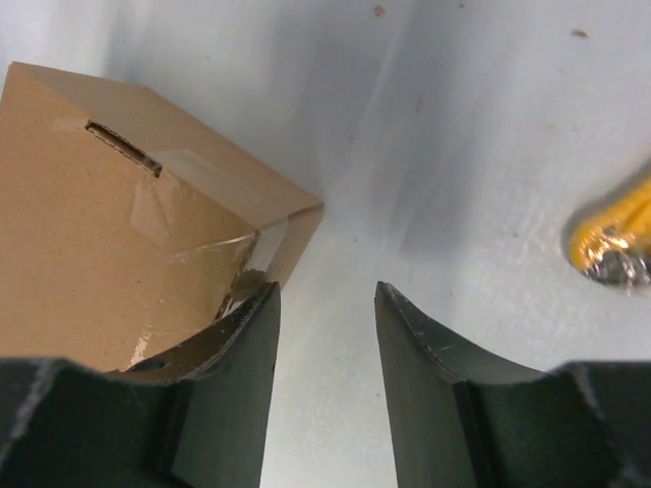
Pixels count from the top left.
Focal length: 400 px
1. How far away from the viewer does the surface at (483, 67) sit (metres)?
0.140
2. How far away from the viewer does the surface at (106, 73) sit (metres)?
0.187
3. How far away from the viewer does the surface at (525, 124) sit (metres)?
0.140
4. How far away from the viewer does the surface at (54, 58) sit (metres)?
0.194
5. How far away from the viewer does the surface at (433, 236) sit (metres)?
0.158
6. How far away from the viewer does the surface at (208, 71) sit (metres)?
0.171
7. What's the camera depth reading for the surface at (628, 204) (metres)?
0.128
